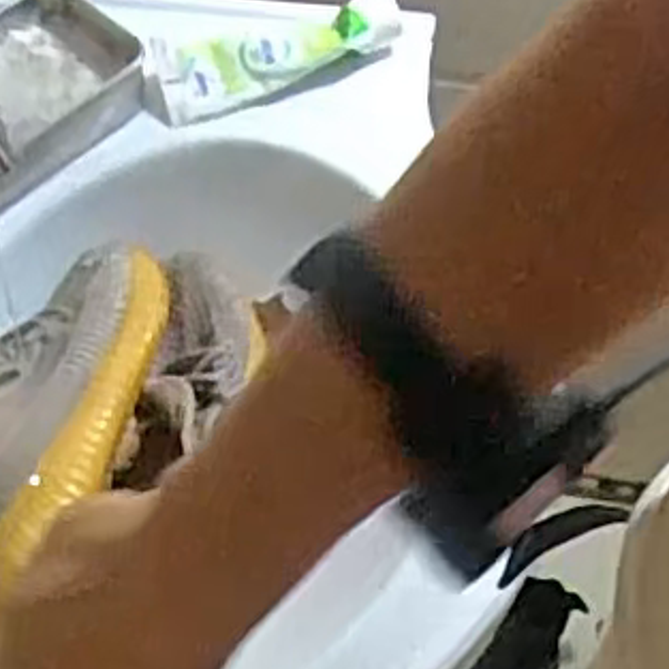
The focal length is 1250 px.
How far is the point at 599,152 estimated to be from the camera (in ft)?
1.104

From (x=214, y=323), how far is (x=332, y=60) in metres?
0.170

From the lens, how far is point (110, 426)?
608mm

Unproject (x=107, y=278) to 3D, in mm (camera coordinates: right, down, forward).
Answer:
(-120, -29, 662)

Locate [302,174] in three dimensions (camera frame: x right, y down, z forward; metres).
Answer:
(-0.019, -0.092, 0.735)

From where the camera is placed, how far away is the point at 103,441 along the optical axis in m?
0.600

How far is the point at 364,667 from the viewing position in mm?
531

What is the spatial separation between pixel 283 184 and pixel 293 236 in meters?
0.035

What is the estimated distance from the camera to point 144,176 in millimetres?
734

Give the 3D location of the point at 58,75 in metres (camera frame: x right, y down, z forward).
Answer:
(-0.166, -0.154, 0.758)

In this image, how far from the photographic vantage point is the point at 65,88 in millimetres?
751

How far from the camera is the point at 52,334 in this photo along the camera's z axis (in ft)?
2.116

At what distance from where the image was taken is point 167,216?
2.458 ft

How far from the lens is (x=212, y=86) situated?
0.755 metres
